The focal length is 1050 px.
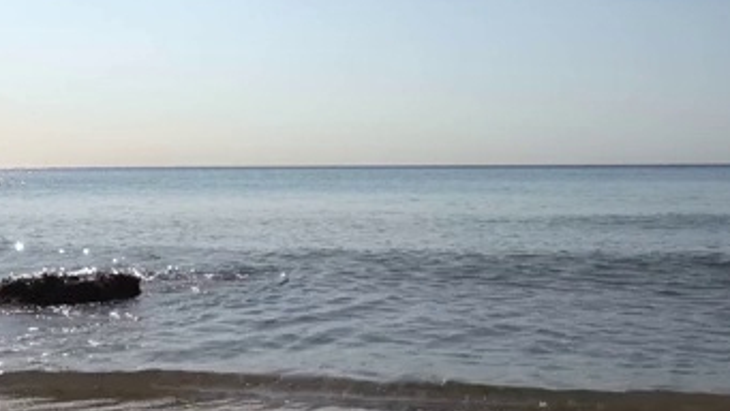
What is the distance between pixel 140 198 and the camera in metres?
68.0

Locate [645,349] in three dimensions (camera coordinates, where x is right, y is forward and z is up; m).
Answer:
(3.24, 12.25, -1.68)

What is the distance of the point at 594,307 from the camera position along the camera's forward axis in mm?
16027

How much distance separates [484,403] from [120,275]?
9.58 m

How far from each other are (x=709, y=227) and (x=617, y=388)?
25354mm

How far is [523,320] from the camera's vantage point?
48.2 feet

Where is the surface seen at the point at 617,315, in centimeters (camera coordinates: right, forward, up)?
(358, 1505, -157)

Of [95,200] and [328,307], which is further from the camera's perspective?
[95,200]

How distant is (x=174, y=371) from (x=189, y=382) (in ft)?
1.65

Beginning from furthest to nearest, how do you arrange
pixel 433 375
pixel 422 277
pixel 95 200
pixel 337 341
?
1. pixel 95 200
2. pixel 422 277
3. pixel 337 341
4. pixel 433 375

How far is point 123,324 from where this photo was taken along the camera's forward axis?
14616 mm

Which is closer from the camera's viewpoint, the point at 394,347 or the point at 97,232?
the point at 394,347

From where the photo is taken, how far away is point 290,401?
9.53m

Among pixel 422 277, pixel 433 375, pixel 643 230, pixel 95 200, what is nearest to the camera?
pixel 433 375

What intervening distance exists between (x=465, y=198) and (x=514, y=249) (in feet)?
116

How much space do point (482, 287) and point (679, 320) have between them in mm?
4375

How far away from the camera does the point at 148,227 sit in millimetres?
37312

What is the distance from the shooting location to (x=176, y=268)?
73.9 feet

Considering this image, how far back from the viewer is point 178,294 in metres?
18.0

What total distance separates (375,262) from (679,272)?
20.8 ft

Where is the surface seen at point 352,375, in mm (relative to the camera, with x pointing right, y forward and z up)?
(-130, 10499, -1711)

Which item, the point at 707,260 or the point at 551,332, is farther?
the point at 707,260

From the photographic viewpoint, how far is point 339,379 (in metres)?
10.3
